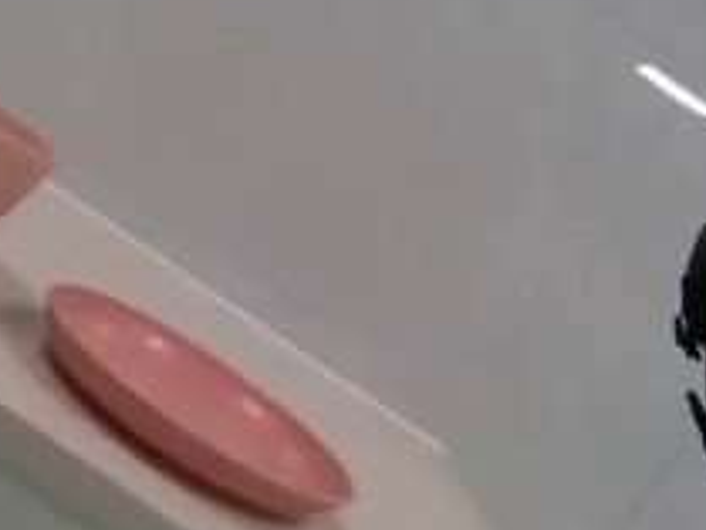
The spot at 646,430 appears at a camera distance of 1.023 m.
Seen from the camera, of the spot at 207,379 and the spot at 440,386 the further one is the spot at 440,386.
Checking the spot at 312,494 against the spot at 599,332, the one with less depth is the spot at 312,494.
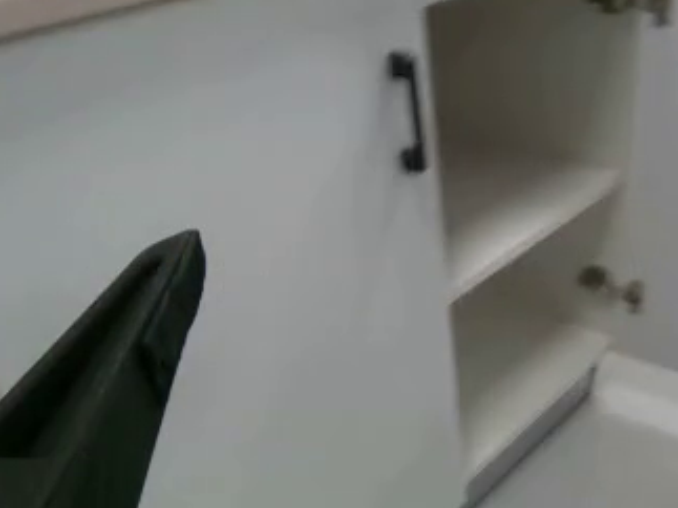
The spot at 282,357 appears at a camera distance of 0.580 m.
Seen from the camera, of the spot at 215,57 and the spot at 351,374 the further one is the spot at 351,374.
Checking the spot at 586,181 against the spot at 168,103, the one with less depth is the spot at 168,103.
